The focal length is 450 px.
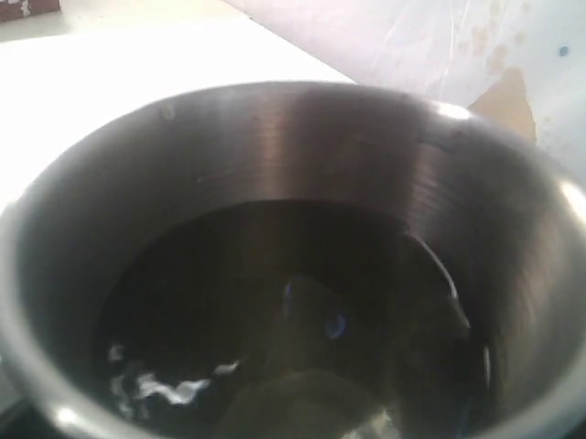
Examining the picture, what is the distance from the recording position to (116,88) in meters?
0.715

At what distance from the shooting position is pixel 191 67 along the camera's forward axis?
81.0cm

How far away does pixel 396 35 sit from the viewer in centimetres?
71.5

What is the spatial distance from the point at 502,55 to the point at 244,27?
0.590 m

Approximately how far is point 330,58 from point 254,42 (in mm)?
178

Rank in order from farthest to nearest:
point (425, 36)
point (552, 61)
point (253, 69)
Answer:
point (253, 69) > point (425, 36) > point (552, 61)

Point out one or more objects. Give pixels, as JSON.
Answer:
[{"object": "steel tumbler", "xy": [275, 164]}]

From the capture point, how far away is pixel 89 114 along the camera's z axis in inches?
25.41

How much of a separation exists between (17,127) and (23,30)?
0.363m

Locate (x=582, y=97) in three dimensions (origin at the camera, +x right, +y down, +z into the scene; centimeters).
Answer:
(33.3, -11.7, 52.1)

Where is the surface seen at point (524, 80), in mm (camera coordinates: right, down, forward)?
(290, -149, 569)

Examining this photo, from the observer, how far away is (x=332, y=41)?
2.785ft

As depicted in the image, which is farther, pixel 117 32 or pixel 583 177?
pixel 117 32

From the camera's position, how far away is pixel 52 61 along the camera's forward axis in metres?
0.759

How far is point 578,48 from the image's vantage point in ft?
1.673

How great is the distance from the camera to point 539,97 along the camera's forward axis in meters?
0.560

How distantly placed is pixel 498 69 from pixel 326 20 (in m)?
0.367

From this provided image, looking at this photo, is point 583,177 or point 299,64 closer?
point 583,177
